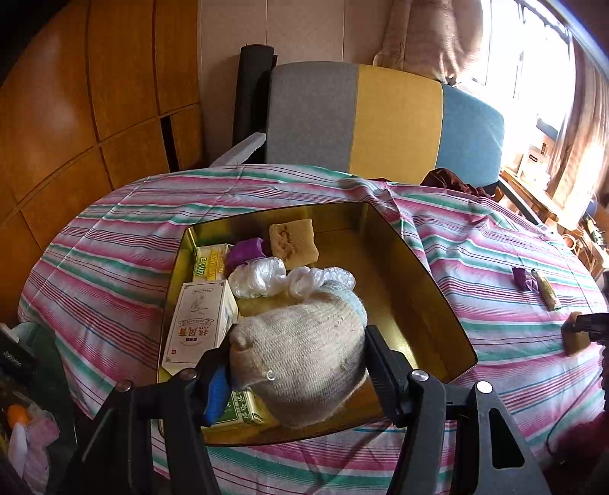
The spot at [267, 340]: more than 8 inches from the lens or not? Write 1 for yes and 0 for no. 0
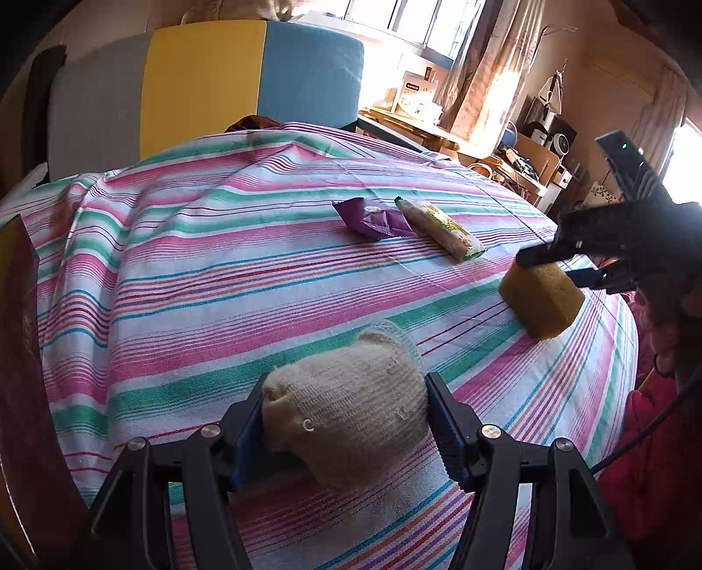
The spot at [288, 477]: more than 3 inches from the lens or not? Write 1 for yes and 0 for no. 1
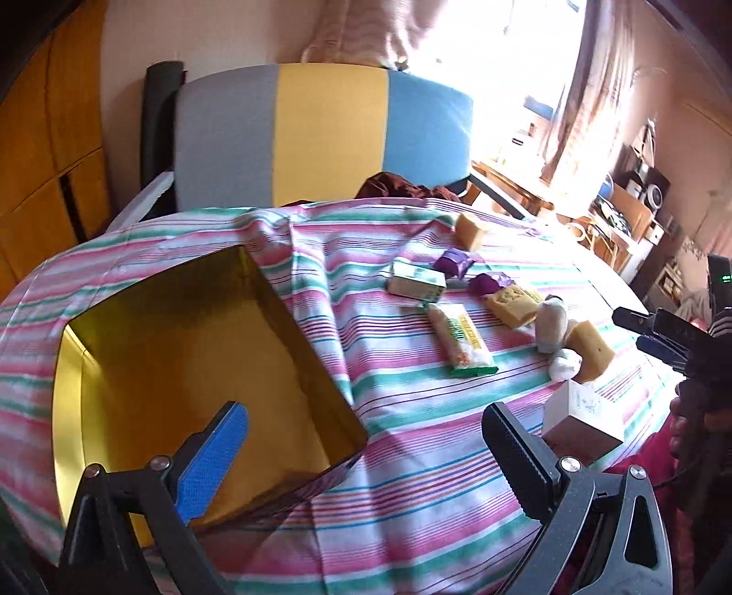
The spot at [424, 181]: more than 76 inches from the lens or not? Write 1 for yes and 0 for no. 0
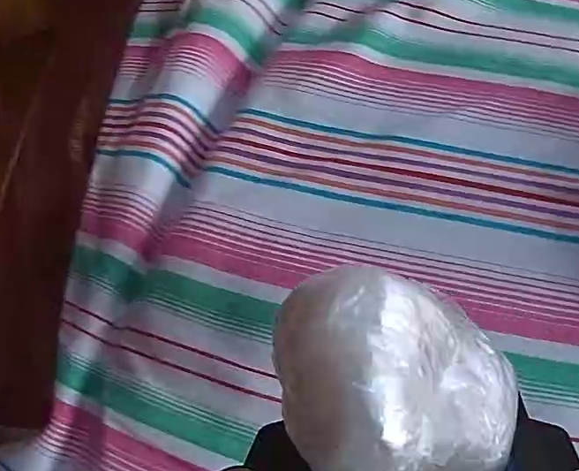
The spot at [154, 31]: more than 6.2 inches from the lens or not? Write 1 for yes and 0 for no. 1
